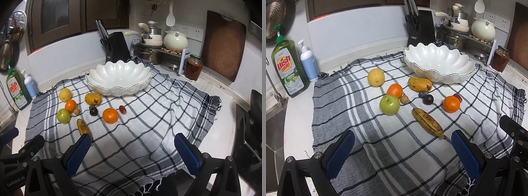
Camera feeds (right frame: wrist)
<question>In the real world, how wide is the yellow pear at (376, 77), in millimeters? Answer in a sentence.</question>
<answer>The yellow pear at (376, 77) is approximately 54 mm in width.</answer>
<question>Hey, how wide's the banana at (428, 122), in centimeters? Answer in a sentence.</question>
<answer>The width across the banana at (428, 122) works out to 3.0 cm.</answer>
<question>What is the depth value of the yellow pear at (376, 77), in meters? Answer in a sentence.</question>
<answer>Looking through the camera, the yellow pear at (376, 77) is about 0.340 m away.</answer>
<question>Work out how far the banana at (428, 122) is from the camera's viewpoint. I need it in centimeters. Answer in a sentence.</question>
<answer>The z-distance from the camera to the banana at (428, 122) is 24.6 cm.</answer>
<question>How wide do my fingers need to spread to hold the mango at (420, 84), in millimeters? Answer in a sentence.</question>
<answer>Measured across, the mango at (420, 84) comes to 45 mm.</answer>
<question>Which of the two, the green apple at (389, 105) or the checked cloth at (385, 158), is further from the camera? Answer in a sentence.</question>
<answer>Of the two, the green apple at (389, 105) and the checked cloth at (385, 158), the farther is the green apple.</answer>
